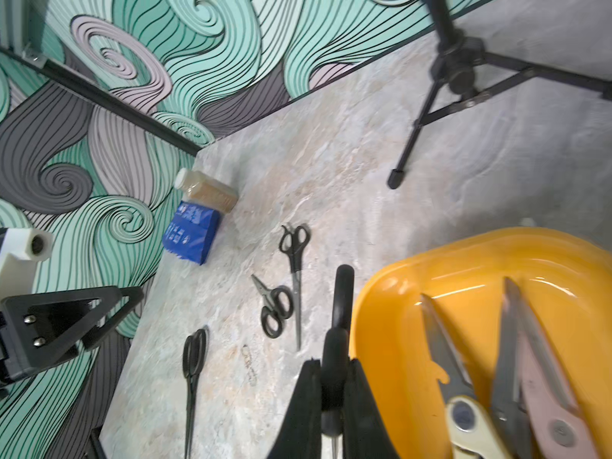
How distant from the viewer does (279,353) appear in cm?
33.7

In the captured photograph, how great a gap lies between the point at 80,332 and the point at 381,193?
34.0 cm

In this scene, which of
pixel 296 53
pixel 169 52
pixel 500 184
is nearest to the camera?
pixel 500 184

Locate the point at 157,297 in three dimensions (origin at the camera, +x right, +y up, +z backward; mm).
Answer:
(-362, -154, -669)

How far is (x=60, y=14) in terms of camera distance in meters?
0.524

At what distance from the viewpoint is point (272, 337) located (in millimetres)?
346

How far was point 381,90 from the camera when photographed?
340 mm

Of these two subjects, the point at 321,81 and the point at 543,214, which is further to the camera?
the point at 321,81

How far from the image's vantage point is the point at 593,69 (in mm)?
185

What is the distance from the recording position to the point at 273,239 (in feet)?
1.354

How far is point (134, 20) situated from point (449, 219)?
62.4 cm

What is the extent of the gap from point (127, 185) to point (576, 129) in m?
0.870

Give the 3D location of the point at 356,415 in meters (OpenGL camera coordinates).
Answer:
(0.012, -0.042, -0.062)

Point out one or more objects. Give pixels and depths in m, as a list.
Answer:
- capped bottle [209, 192]: 0.495 m

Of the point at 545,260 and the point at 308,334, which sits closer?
the point at 545,260

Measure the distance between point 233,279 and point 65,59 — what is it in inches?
24.92

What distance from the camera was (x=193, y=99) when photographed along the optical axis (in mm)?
645

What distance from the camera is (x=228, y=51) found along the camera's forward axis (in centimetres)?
50.1
